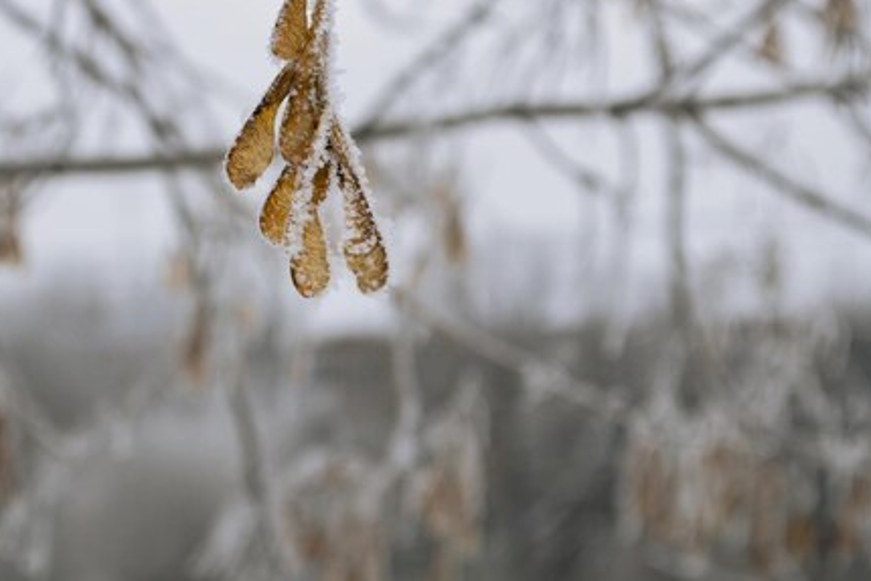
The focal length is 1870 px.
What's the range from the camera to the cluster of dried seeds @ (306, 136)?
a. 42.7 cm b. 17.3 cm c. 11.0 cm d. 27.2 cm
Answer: a
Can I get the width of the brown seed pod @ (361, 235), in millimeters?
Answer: 8 mm
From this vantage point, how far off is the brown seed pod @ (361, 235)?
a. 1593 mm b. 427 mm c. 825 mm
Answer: b
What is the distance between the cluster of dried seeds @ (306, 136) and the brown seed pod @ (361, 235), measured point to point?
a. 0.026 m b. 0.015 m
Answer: a
